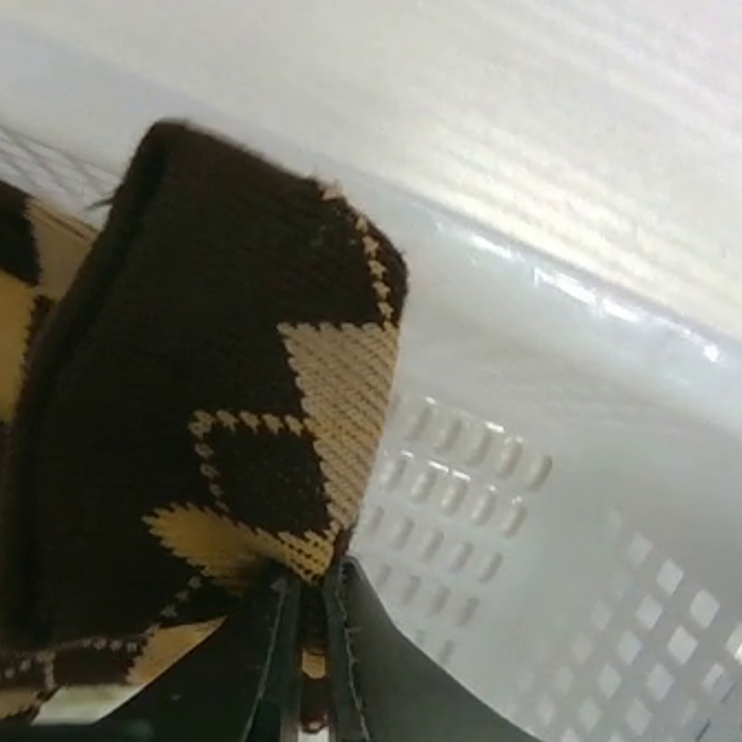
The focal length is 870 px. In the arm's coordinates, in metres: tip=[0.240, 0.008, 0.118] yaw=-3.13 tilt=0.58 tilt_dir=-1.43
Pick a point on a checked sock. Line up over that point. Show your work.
Checked sock: pixel (188, 383)
Where the gripper would land: (349, 427)
Gap right in the picture ≈ -0.019 m
Gap up in the picture ≈ 0.035 m
Picture right, in the arm's axes = (cos(yaw), sin(yaw)) = (cos(-3.13), sin(-3.13)) = (-1.000, -0.012)
Picture up, in the arm's axes = (-sin(yaw), cos(yaw)) = (0.012, -1.000)
Move = gap right × picture right + gap up × picture up = -0.019 × (-1.000, -0.012) + 0.035 × (0.012, -1.000) = (0.019, -0.035) m
New position = tip + move = (0.240, 0.008) + (0.019, -0.035) = (0.259, -0.027) m
Distance to move = √(0.019² + (-0.035)²) = 0.040 m
Already lined up (within 0.02 m)? 0.040 ≥ 0.02, so no
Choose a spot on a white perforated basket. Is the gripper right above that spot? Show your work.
White perforated basket: pixel (650, 515)
Where the gripper would land: (349, 427)
Gap right in the picture ≈ 0.091 m
Gap up in the picture ≈ -0.028 m
Picture right, in the arm's axes = (cos(yaw), sin(yaw)) = (cos(-3.13), sin(-3.13)) = (-1.000, -0.012)
Picture up, in the arm's axes = (-sin(yaw), cos(yaw)) = (0.012, -1.000)
Move = gap right × picture right + gap up × picture up = 0.091 × (-1.000, -0.012) + (-0.028) × (0.012, -1.000) = (-0.091, 0.027) m
New position = tip + move = (0.240, 0.008) + (-0.091, 0.027) = (0.149, 0.035) m
Distance to move = √((-0.091)² + 0.027²) = 0.095 m
Lined up (within 0.02 m)? 0.095 ≥ 0.02, so no
